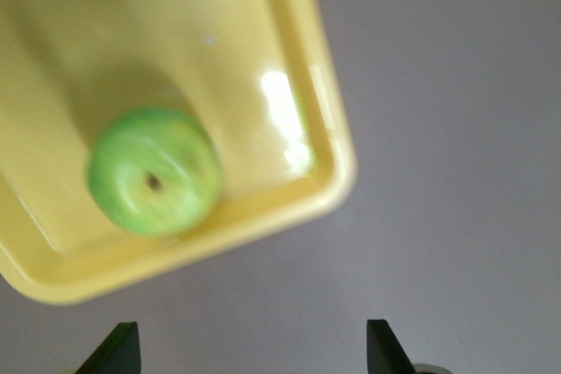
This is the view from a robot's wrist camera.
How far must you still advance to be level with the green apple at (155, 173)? The green apple at (155, 173) is 6.0cm ahead.
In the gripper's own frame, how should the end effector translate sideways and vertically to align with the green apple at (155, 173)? Go 5.8cm left and 6.1cm up.
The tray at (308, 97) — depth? Somewhere near 26.7cm.
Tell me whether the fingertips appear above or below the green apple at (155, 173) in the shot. In the shot, the fingertips are below the green apple at (155, 173).
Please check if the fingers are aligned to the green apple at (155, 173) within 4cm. No.
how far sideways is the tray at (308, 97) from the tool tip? 3.3cm right, approximately.
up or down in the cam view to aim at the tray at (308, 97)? Should be up.
